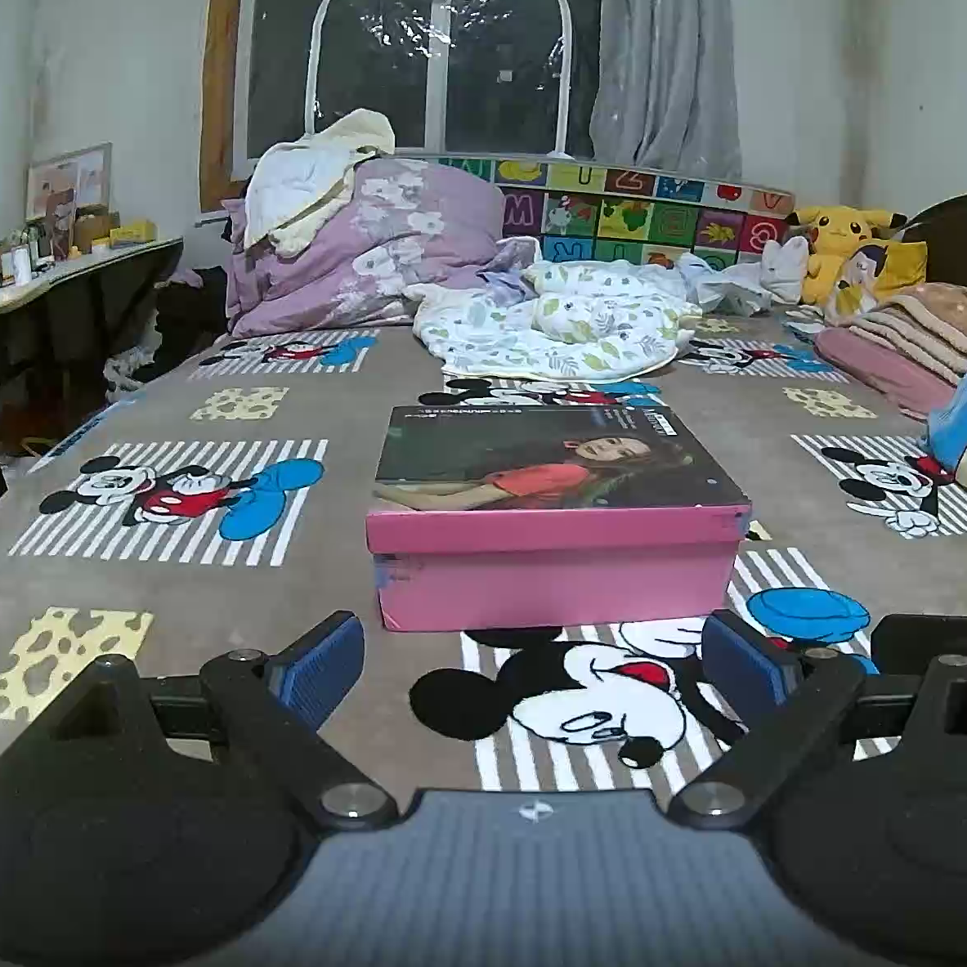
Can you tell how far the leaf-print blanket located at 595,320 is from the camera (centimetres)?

114.1 cm.

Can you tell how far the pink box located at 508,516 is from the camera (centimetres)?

43.2 cm.

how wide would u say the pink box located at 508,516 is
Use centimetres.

28.8 cm.

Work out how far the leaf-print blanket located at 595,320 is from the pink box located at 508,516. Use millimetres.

790 mm.

